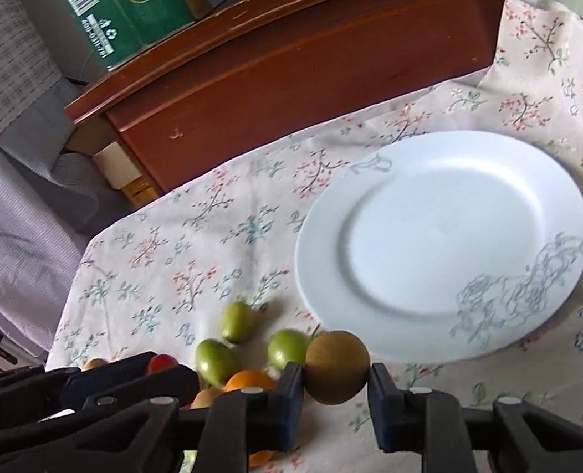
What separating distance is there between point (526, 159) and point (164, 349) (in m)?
0.319

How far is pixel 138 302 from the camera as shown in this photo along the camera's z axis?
38.0 cm

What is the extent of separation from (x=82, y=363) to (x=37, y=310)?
0.368 meters

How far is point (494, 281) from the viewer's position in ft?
0.727

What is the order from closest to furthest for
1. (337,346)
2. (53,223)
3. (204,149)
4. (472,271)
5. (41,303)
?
(337,346)
(472,271)
(204,149)
(53,223)
(41,303)

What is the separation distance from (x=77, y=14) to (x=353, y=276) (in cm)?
35.8

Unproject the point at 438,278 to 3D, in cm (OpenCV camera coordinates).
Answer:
(9.2, 2.5, 24.6)

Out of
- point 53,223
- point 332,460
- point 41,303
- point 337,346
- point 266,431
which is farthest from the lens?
point 41,303

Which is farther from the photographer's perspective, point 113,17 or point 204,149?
point 204,149

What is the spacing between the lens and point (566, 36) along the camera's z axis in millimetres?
260

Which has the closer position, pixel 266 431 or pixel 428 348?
pixel 266 431

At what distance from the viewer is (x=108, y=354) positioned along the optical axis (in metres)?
0.347

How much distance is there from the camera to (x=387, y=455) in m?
0.188

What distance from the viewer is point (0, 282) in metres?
0.588

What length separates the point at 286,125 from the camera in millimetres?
423

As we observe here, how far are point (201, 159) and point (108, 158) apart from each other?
0.773ft

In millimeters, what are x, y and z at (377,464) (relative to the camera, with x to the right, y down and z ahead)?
(43, 118, 187)

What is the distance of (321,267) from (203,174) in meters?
0.235

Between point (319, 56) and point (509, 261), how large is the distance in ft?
0.839

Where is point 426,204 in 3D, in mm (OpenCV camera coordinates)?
(99, -25, 292)

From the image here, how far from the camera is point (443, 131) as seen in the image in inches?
12.72

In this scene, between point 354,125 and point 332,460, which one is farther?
point 354,125

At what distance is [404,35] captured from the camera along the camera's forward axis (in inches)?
13.60
